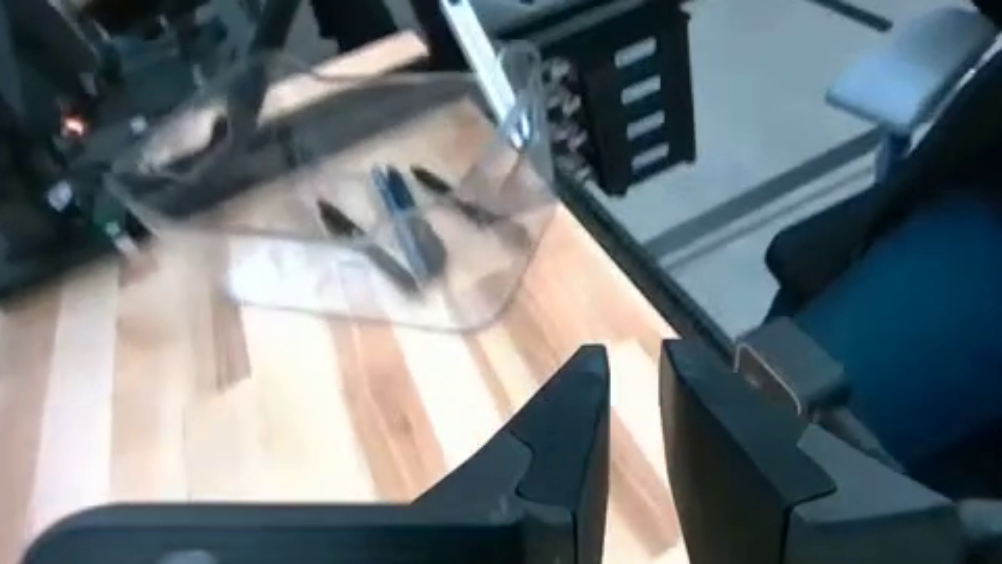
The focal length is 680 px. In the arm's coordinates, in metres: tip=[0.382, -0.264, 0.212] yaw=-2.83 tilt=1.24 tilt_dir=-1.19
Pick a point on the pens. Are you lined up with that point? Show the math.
Pens: pixel (394, 215)
Going straight down, the gripper lands: below the picture
Offset right in the picture ~ -0.170 m
Offset up in the picture ~ 0.320 m
Picture right, in the arm's axes = (cos(yaw), sin(yaw)) = (cos(-2.83), sin(-2.83)) = (-0.952, -0.307)
Picture up, in the arm's axes = (-sin(yaw), cos(yaw)) = (0.307, -0.952)
Move = offset right * picture right + offset up * picture up = -0.170 * (-0.952, -0.307) + 0.320 * (0.307, -0.952) = (0.260, -0.252) m
Target = tip + move = (0.382, -0.264) + (0.260, -0.252) = (0.642, -0.516) m
Distance to move = sqrt(0.260**2 + (-0.252)**2) = 0.362 m
Lined up (within 0.02 m)? 0.362 >= 0.02, so no
